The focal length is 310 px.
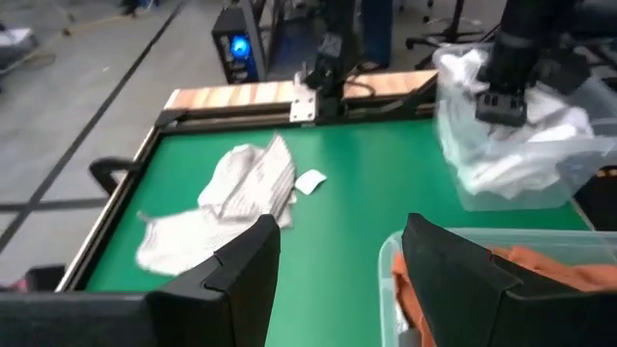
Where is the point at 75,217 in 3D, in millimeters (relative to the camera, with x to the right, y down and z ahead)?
(-1301, 224, 1703)

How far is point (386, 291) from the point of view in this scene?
0.254 m

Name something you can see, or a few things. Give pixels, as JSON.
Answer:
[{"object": "clear basket", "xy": [525, 188]}]

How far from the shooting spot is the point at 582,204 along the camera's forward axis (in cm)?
45.5

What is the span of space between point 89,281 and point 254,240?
501 mm

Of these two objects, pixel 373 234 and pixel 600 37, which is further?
pixel 373 234

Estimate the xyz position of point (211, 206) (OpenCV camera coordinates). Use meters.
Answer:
(-0.155, 0.047, 0.485)

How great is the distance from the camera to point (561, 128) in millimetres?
369

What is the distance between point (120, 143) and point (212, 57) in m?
1.246

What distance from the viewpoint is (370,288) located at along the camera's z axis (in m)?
0.405

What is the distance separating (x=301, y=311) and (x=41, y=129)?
9.467 feet

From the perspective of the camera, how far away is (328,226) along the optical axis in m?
0.479

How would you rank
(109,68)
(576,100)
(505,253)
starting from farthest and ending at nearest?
(109,68) → (576,100) → (505,253)

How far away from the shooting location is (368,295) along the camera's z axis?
0.399 m

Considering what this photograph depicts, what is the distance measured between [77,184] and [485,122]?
2227 mm

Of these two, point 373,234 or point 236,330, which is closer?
point 236,330

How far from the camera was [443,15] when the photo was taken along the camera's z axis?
2.867 metres

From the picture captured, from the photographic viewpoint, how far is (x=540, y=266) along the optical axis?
0.256 metres
